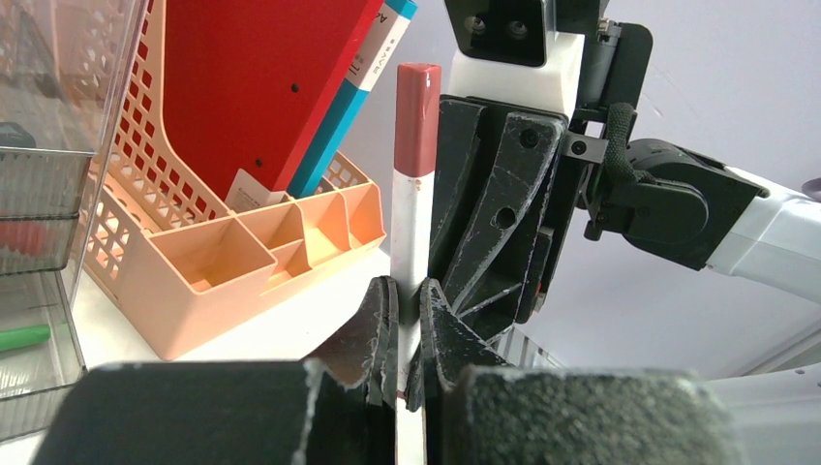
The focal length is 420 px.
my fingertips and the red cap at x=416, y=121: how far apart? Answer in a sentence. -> Measured at the fingertips, my distance to the red cap at x=416, y=121 is 6.3 centimeters.
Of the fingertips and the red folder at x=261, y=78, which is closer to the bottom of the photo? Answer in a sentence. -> The fingertips are nearer the bottom of the photo than the red folder at x=261, y=78.
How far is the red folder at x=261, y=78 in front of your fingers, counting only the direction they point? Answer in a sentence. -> Looking down the gripper's axis, the fingertips are behind the red folder at x=261, y=78 by 27.6 centimeters.
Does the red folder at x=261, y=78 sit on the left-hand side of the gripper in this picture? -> Yes
